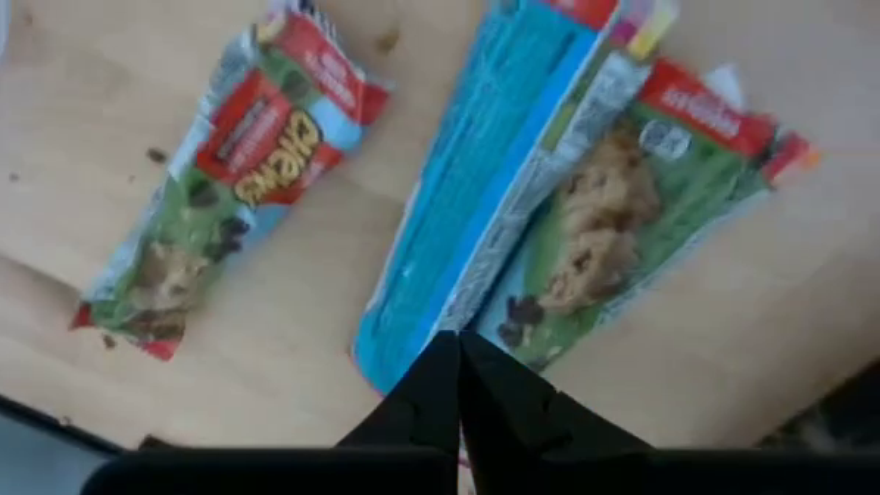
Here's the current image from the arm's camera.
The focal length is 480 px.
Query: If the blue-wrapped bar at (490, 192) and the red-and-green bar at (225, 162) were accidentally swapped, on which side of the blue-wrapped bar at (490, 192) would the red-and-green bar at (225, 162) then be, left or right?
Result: right
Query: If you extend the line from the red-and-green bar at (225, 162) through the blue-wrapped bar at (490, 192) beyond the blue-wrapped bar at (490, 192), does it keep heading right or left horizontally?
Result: right
